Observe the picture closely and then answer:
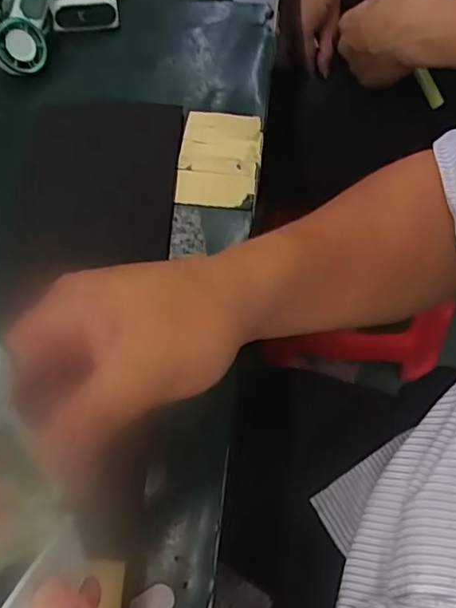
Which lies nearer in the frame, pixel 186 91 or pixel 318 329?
pixel 318 329

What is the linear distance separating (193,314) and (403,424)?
0.32m

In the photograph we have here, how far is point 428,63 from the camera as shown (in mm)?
509

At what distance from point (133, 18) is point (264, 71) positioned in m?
0.14

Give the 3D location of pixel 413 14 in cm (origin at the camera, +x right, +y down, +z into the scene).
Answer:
(15.6, -24.3, 48.1)

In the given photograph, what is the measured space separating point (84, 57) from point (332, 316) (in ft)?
1.06

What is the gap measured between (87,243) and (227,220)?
0.471 feet

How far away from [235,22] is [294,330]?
1.041ft

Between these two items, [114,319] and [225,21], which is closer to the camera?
[114,319]

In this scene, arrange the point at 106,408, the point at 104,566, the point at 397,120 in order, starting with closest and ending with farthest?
the point at 106,408 → the point at 104,566 → the point at 397,120

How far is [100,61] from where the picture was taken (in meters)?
0.48

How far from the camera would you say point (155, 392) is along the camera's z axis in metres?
0.22

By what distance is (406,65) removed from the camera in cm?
51.7

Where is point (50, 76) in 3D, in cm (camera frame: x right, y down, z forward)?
(-14.6, -18.7, 46.4)

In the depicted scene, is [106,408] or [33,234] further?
[33,234]

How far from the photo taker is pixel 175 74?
47.1cm

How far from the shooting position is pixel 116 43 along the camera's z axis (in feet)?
1.61

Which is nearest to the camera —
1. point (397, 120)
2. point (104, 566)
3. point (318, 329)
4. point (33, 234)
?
point (104, 566)

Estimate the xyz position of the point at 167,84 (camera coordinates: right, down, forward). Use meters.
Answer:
(-0.051, -0.182, 0.471)

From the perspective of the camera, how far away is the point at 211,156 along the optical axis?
1.365 feet

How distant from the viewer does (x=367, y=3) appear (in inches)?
21.34

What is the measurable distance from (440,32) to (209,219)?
0.877 feet

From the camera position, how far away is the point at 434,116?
61.0 centimetres
